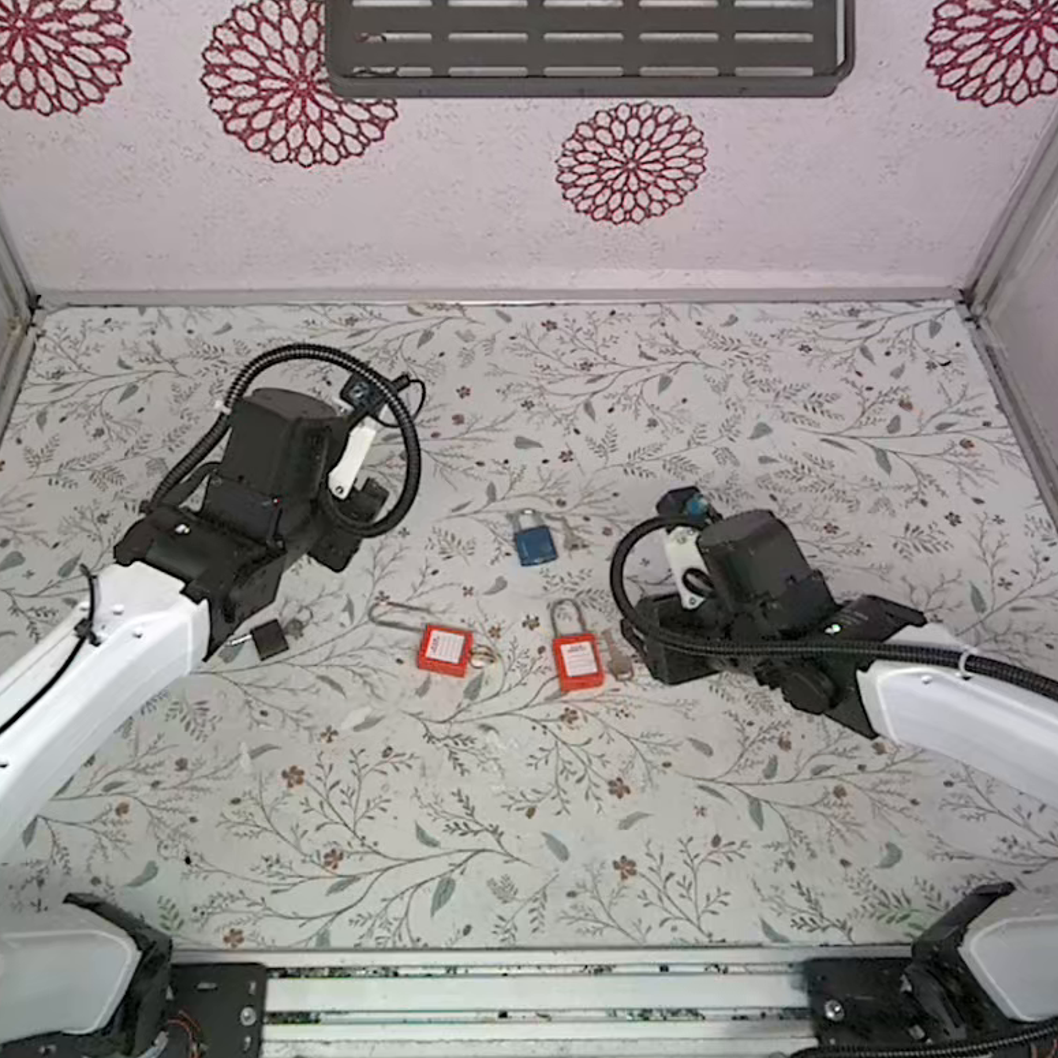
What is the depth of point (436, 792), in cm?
86.9
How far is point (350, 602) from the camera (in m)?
0.98
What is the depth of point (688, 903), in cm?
81.5
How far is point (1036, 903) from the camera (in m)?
0.63
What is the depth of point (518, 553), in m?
1.01
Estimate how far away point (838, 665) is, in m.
0.62
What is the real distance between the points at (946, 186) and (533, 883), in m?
0.88
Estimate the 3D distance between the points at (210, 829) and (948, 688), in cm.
59.2
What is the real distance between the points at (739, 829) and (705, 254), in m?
0.67
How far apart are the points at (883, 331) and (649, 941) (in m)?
0.75
